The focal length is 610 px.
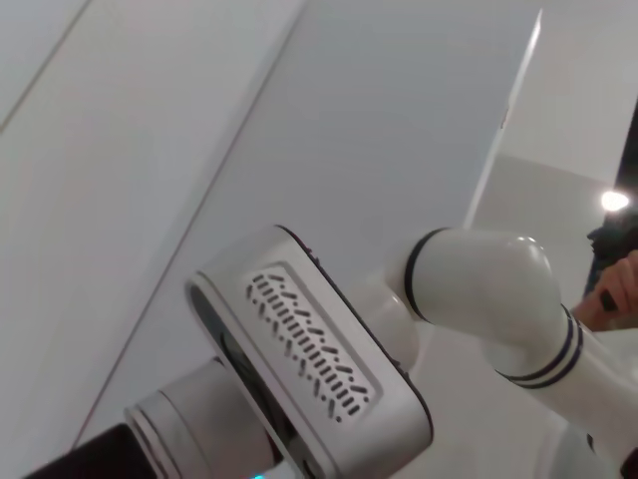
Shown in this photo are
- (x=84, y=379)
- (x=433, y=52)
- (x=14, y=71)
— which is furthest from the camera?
(x=433, y=52)

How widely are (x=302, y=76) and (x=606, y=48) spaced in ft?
5.709

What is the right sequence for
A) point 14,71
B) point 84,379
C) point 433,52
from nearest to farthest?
point 14,71, point 84,379, point 433,52

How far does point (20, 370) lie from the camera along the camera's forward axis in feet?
2.295

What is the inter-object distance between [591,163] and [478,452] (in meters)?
1.042

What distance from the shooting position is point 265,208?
0.935m

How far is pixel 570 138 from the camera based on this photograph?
6.996 ft

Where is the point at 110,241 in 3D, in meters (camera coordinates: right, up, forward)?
(-0.259, 0.001, 0.783)

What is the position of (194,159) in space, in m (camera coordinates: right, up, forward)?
(-0.177, 0.126, 0.916)

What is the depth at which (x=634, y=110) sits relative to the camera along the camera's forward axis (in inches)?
84.38

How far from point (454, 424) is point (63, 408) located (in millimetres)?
1257

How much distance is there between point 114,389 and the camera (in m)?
0.854

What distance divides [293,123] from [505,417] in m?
1.196

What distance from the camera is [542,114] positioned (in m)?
2.193

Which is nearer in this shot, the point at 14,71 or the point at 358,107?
the point at 14,71

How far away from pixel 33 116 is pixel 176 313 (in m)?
0.370

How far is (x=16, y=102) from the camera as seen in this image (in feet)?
1.915

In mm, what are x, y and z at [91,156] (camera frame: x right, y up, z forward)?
(-254, 99, 703)

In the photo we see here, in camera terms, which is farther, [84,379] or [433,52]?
[433,52]

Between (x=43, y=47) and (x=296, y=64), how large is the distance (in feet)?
1.668

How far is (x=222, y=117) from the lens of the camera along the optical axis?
960 millimetres

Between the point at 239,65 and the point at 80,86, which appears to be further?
the point at 239,65

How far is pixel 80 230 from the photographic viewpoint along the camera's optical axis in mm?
724
